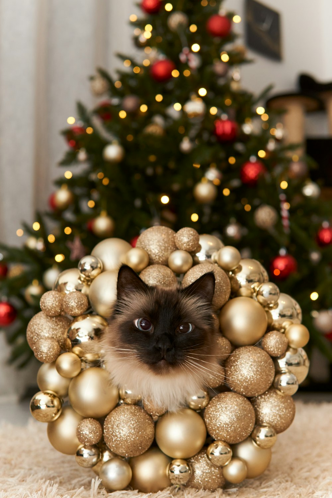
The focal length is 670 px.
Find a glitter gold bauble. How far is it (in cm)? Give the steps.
Location: (229, 417)
Endpoints: (214, 397), (245, 438)
Size in the image = √((245 − 214)² + (438 − 397)²) = 51 px
Real size ≈ 6.0 cm
Distance = focal length × real size ÷ size in the image = 670 × 6.0 ÷ 51 = 78.8 cm
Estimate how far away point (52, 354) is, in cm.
80.0
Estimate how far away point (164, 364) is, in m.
0.749
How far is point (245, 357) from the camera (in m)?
0.795
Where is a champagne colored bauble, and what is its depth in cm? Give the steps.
Location: (243, 321)
Endpoints: (230, 300), (256, 342)
Size in the image = √((256 − 230)² + (342 − 300)²) = 49 px
Real size ≈ 6.0 cm
Distance = focal length × real size ÷ size in the image = 670 × 6.0 ÷ 49 = 82.0 cm
